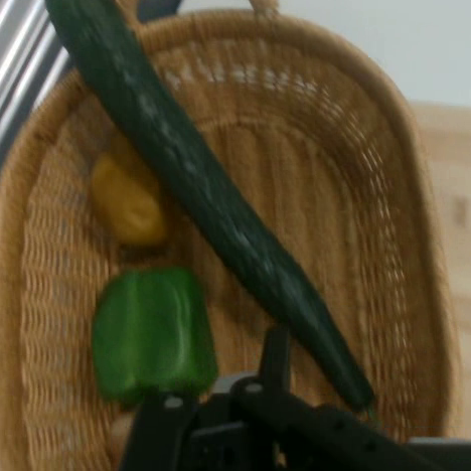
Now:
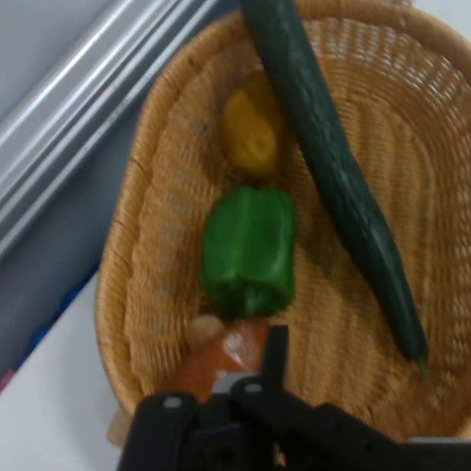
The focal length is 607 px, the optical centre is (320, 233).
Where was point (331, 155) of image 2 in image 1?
[218, 212]
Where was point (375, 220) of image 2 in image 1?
[285, 273]
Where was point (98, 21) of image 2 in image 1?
out of view
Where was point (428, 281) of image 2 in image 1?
[363, 314]
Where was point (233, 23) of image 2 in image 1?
[76, 78]
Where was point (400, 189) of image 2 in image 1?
[314, 216]
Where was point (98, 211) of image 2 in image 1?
hidden
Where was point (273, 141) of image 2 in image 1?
[154, 203]
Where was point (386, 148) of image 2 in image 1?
[291, 171]
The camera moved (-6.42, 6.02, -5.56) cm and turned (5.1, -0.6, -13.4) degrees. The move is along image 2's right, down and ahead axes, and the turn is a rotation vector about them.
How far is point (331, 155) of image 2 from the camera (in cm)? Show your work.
Match in image 1: (218, 212)
Lens distortion: small
Corrected for the turn = (218, 212) rotated by (-5.1, 0.6, 13.4) degrees = (226, 243)
Shift in x = 226 - 331 = -105 px
Pixels from centre = 226 - 320 = -94 px
Depth = (focal length * move right - pixels from centre * move ahead) / shift = (607 * (-6.42) - (-94) * (-5.56)) / (-105) = (-3896.94 - 522.64) / (-105) = -4419.58 / (-105) = 42.1 cm
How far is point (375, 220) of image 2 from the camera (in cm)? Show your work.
Match in image 1: (285, 273)
Lens distortion: small
Corrected for the turn = (285, 273) rotated by (-5.1, 0.6, 13.4) degrees = (276, 319)
Shift in x = 276 - 375 = -99 px
Pixels from centre = 276 - 320 = -44 px
Depth = (focal length * move right - pixels from centre * move ahead) / shift = (607 * (-6.42) - (-44) * (-5.56)) / (-99) = (-3896.94 - 244.64) / (-99) = -4141.58 / (-99) = 41.8 cm
